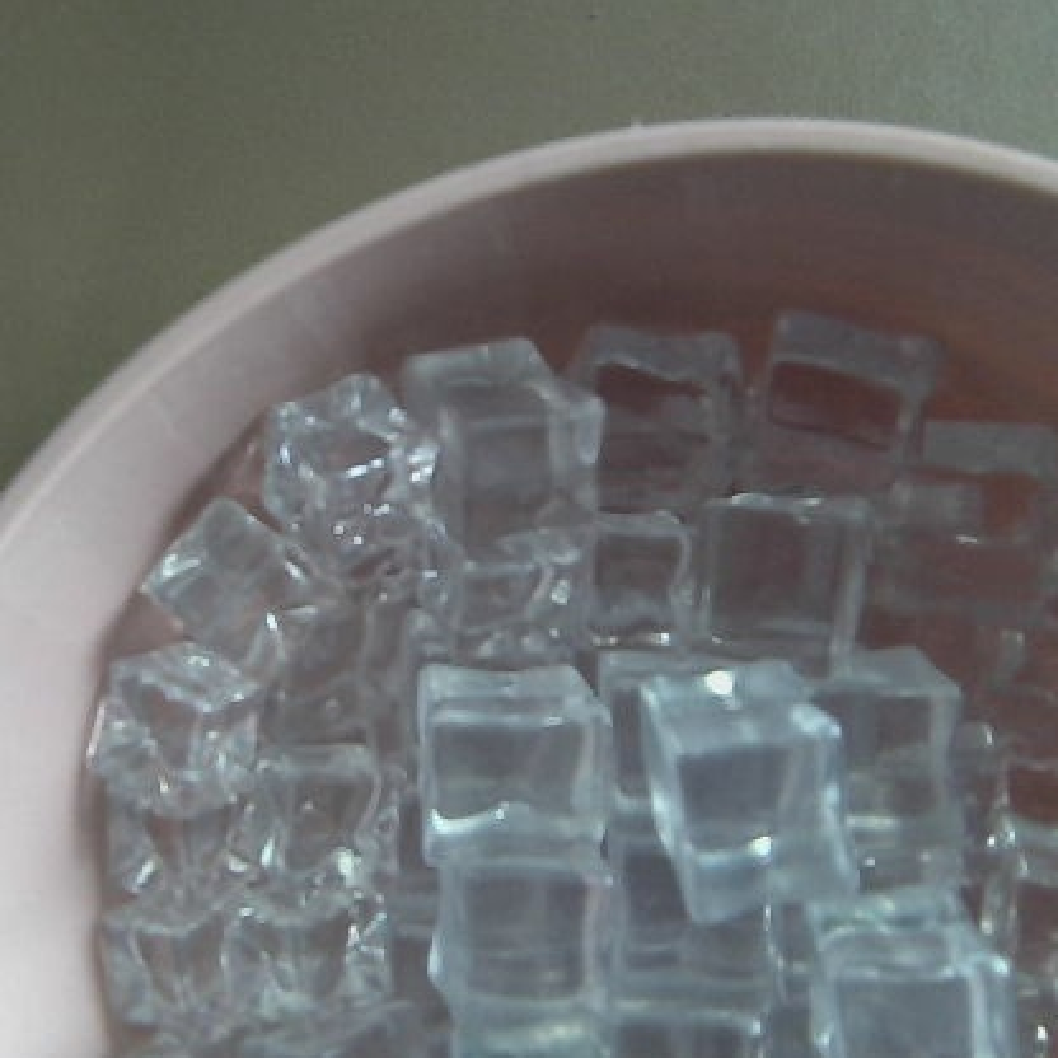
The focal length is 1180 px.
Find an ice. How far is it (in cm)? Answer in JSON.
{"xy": [517, 743], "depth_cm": 16.1}
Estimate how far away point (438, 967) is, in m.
0.168
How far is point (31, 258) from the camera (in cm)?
21.9
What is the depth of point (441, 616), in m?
0.170
